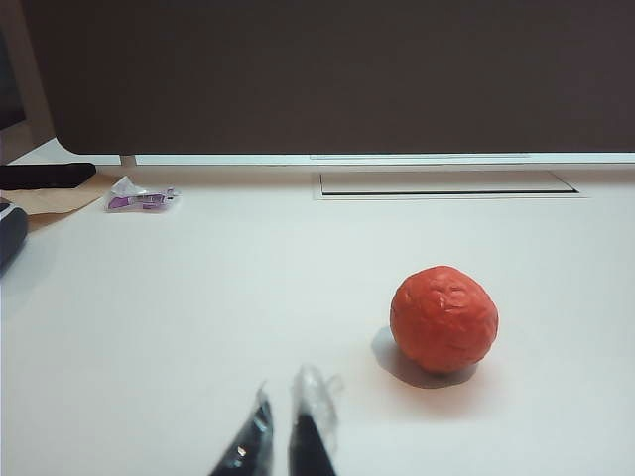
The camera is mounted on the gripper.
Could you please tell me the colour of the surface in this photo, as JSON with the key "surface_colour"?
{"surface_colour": "white"}
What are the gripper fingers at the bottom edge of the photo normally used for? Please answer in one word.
Grasping
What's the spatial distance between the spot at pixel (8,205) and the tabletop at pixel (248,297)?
Approx. 11.6 in
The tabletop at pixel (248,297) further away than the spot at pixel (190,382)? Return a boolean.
True
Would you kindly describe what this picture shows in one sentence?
A wrinkled red ball-like object rests on a white surface, with a small clear packet with purple markings further back, a large dark panel behind, and blurry gripper tips at the bottom.
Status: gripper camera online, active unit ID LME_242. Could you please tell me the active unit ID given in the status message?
The active unit ID is LME_242.
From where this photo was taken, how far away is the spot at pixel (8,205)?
Approx. 19.1 in
